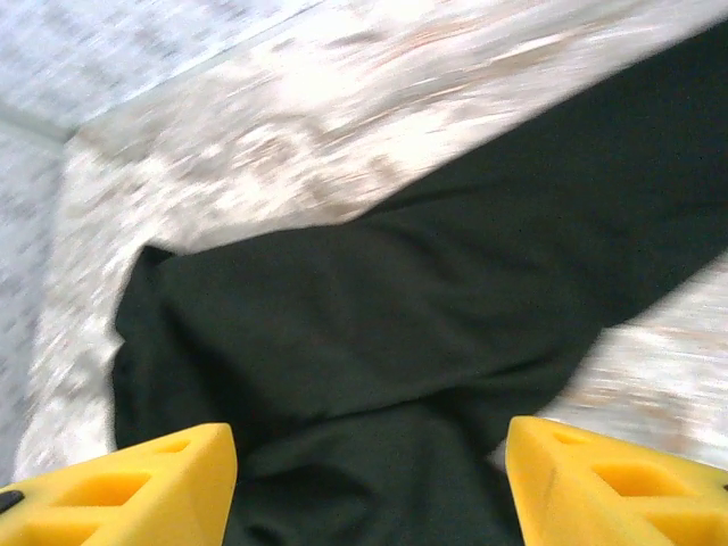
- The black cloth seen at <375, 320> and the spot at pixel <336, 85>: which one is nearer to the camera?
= black cloth seen at <375, 320>
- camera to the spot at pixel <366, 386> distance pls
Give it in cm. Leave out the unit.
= 28.9
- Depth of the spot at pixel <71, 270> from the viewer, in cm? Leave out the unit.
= 57.9
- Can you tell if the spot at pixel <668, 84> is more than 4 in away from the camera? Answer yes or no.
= Yes.
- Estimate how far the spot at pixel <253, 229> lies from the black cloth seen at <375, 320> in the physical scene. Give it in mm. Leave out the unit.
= 169
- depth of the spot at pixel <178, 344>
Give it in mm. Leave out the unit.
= 359
